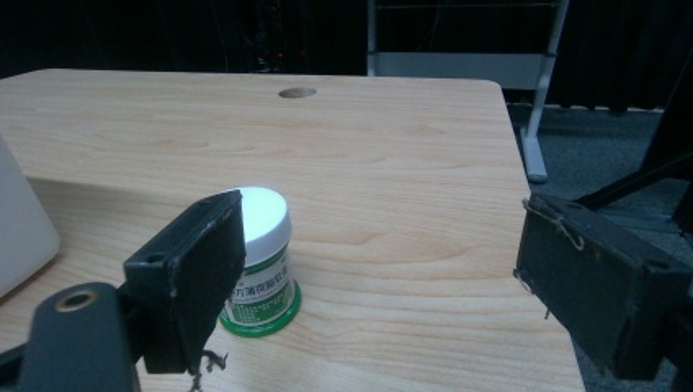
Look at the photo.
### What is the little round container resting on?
a light wooden table

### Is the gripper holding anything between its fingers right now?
No, its fingers are wide open and nothing is held between them.

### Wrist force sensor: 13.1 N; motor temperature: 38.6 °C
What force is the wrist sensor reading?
13.1 N

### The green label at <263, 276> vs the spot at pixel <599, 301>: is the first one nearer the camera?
no

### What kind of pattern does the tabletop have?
It has a pale wood grain pattern with wavy lines.

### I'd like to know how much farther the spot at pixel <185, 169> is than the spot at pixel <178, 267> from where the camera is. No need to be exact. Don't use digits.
twenty-three centimetres

